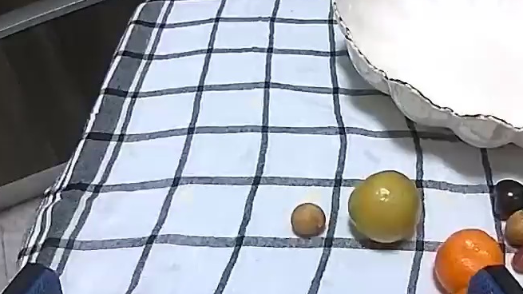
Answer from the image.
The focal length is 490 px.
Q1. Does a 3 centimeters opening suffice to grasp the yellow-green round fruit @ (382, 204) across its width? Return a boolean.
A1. False

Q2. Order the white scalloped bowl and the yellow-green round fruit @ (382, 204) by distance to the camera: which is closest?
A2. The yellow-green round fruit.

